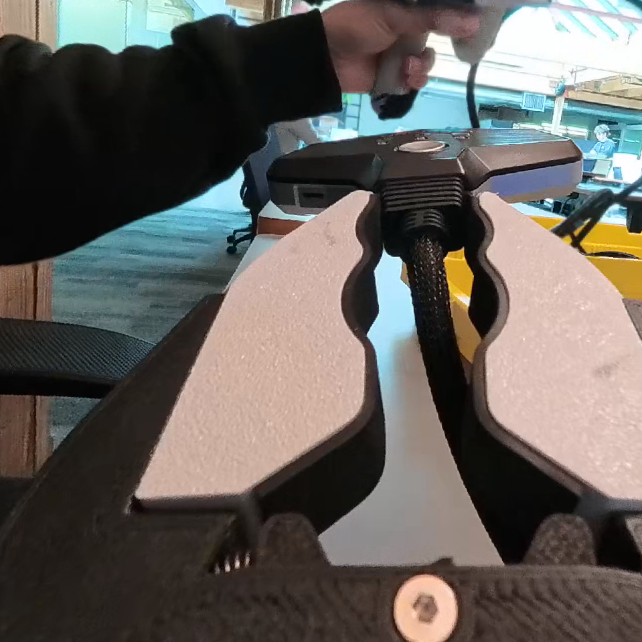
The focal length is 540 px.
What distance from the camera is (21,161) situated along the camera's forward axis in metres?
0.360

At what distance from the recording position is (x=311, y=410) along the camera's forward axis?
0.078 metres

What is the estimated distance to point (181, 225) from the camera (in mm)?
4687

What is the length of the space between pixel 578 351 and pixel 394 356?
0.340 m

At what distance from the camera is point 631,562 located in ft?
0.194

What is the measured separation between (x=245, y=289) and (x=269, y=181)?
82mm

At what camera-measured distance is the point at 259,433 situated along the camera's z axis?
0.077 metres

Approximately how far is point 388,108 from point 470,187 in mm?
307

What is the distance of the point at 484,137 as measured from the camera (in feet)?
0.503

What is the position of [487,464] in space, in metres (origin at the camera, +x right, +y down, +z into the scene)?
(0.023, 0.019, 0.074)

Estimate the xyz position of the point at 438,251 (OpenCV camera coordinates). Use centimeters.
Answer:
(2.8, -1.7, 12.3)

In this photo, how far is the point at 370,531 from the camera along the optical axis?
23.9 cm

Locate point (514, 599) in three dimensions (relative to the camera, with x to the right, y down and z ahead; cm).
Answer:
(1.9, 2.6, 5.3)

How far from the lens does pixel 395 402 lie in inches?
13.69

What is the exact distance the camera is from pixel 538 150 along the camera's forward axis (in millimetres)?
144
